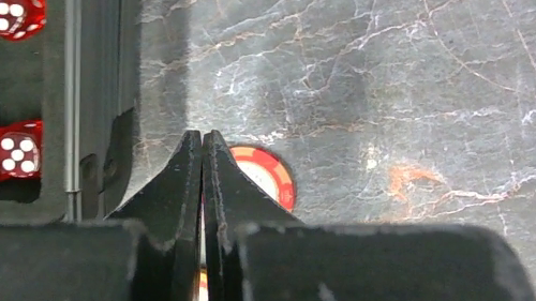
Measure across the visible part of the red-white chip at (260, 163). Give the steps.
Actual size ≈ 3.0 cm
Edges: (239, 144), (295, 196)
Apparent size = √((295 − 239)² + (196 − 144)²) = 76 px
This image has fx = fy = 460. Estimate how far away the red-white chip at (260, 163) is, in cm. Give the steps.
Distance from the camera = focal length × actual size ÷ apparent size = 460 × 3.0 ÷ 76 = 18.2 cm
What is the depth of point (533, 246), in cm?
16.8
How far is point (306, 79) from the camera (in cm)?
18.1
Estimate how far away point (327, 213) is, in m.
0.186
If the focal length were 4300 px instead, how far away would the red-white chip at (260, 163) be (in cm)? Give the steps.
Distance from the camera = focal length × actual size ÷ apparent size = 4300 × 3.0 ÷ 76 = 169.7 cm
